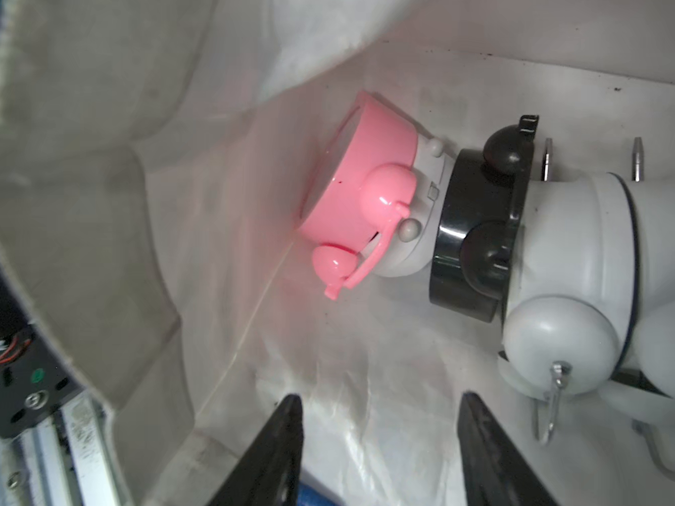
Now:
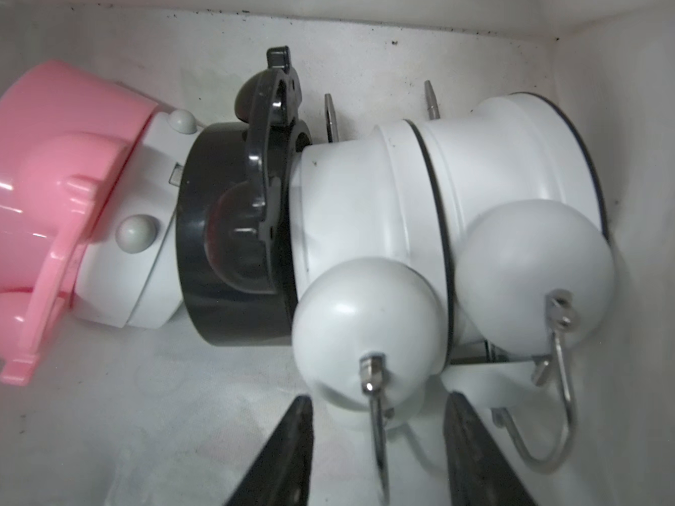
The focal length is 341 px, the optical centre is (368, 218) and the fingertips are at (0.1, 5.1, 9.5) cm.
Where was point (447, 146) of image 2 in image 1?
[650, 212]
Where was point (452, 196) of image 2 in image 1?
[649, 260]
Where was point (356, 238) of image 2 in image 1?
[561, 276]
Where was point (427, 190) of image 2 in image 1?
[629, 256]
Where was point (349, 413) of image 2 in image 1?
[520, 384]
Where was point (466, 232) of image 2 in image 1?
[653, 298]
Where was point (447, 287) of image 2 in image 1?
[627, 333]
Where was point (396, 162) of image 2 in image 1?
[606, 227]
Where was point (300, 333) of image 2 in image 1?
[512, 333]
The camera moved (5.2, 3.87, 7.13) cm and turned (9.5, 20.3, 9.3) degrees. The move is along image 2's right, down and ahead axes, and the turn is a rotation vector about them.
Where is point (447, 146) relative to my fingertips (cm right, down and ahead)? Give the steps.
Match in image 1: (650, 212)
Lens distortion: small
Corrected for the turn = (650, 212) rotated by (-9.5, -20.3, -9.3) degrees = (488, 236)
Shift in y = 236 − 146 = 90 px
Pixels from centre = 236 − 218 = 18 px
Depth = (focal length × move down − pixels from centre × move ahead) ÷ shift = (341 × 3.87 − 18 × 7.13) ÷ 90 = (1319.67 − 128.34) ÷ 90 = 1191.33 ÷ 90 = 13.2 cm
Right of the camera ≈ 3.1 cm
Down from the camera ≈ -2.6 cm
From the fingertips = (right, down, depth) − fingertips = (3.1, -2.6, 13.2) − (0.1, 5.1, 9.5) = (3.0, -7.7, 3.7) cm
Between the fingers? no
